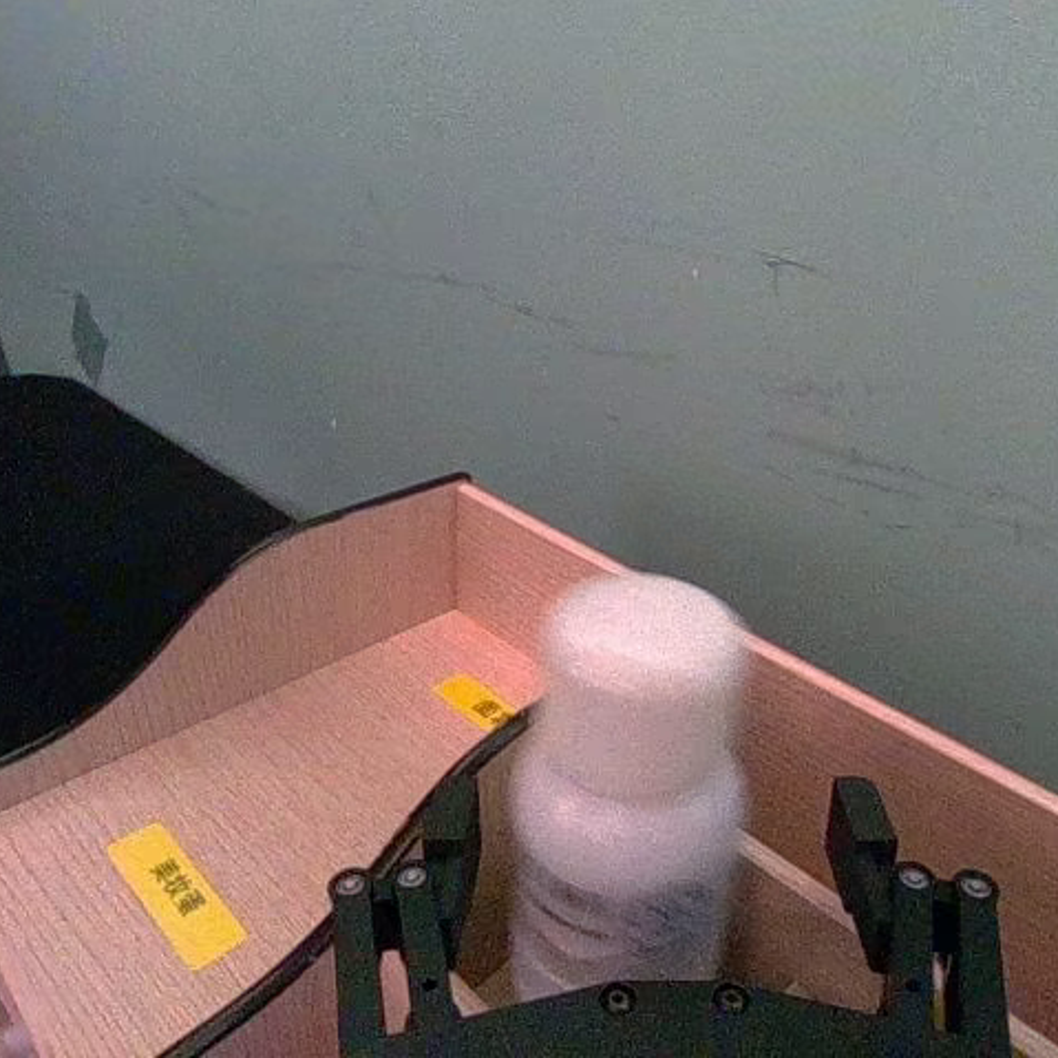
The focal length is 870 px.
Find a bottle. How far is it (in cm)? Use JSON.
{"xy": [628, 780], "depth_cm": 14.6}
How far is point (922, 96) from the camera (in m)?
0.251
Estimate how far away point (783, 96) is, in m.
0.277
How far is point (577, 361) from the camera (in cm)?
37.1
